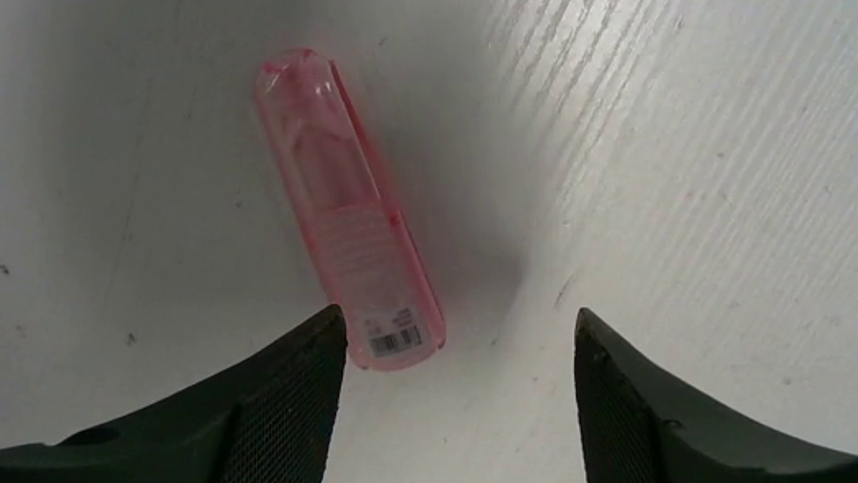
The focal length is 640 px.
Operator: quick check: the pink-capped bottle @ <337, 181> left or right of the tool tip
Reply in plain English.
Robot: Compared with the jaws, the pink-capped bottle @ <337, 181> is off to the left.
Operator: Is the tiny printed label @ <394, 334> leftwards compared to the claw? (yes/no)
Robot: Yes.
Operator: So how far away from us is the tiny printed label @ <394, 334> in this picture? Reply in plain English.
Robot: The picture puts the tiny printed label @ <394, 334> at a depth of 0.168 metres.
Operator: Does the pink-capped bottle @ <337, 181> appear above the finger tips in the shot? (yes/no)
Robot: Yes.
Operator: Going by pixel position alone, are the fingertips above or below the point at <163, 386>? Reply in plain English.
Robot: In the picture, the fingertips are above the point at <163, 386>.
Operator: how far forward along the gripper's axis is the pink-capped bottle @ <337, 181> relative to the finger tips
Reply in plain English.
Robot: The axial distance from the jaws to the pink-capped bottle @ <337, 181> is 0.027 metres.
